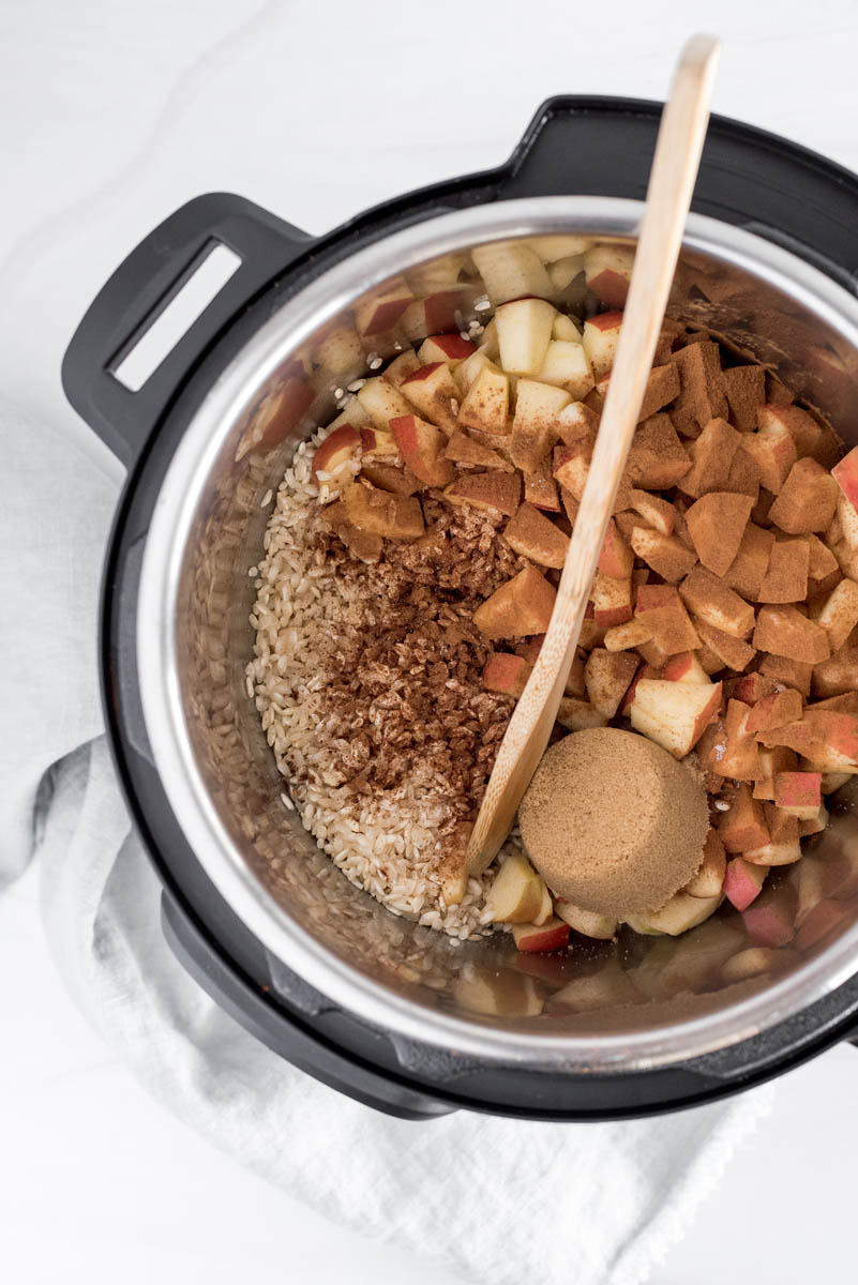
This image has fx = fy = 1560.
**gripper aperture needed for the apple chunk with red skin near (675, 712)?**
About 0.025 m.

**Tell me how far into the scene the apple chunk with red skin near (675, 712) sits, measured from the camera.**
About 0.520 m.

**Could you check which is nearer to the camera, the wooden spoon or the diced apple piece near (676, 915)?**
The wooden spoon.

